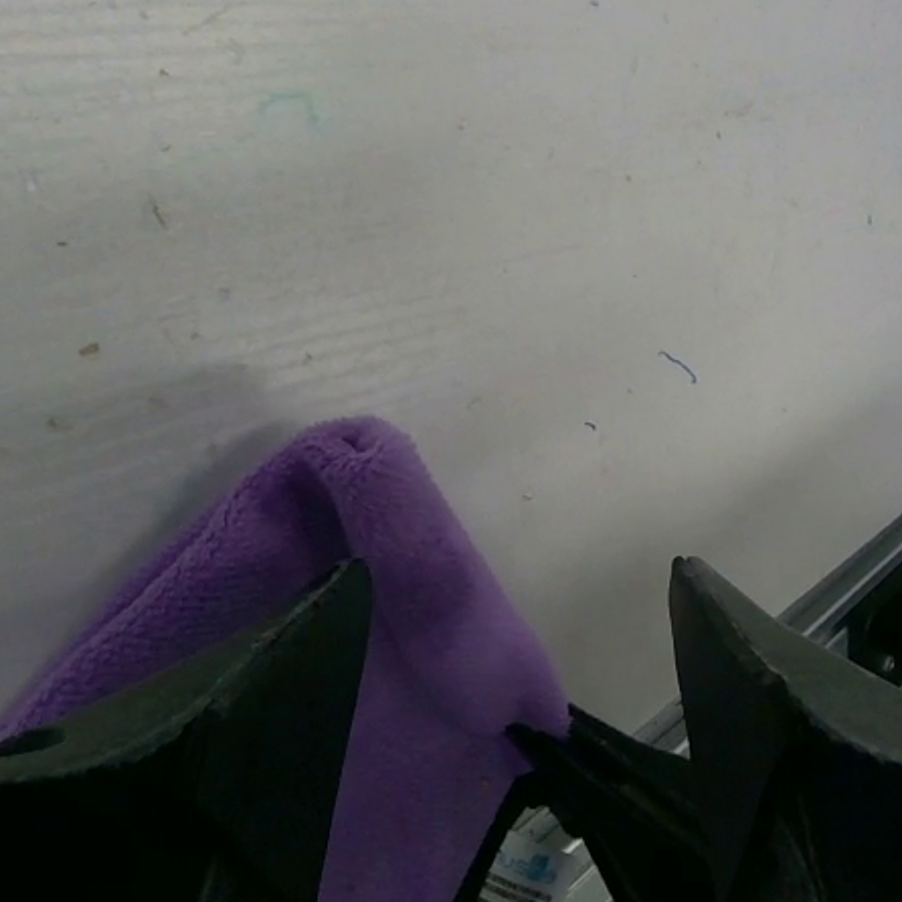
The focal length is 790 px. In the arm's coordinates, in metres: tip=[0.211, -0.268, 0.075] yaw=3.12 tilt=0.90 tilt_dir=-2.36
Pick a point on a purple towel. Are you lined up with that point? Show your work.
Purple towel: pixel (456, 670)
Spot straight below the gripper: (418, 515)
Offset right in the image ~ 0.012 m
Offset up in the image ~ -0.046 m
Image right, in the arm's axes = (cos(yaw), sin(yaw)) = (cos(3.12), sin(3.12)) = (-1.000, 0.022)
Image up, in the arm's axes = (-sin(yaw), cos(yaw)) = (-0.022, -1.000)
Move = offset right * image right + offset up * image up = 0.012 * (-1.000, 0.022) + (-0.046) * (-0.022, -1.000) = (-0.011, 0.046) m
Target = tip + move = (0.211, -0.268) + (-0.011, 0.046) = (0.200, -0.222) m
Distance to move = sqrt((-0.011)**2 + 0.046**2) = 0.047 m
Lined up (within 0.02 m)? 0.047 >= 0.02, so no
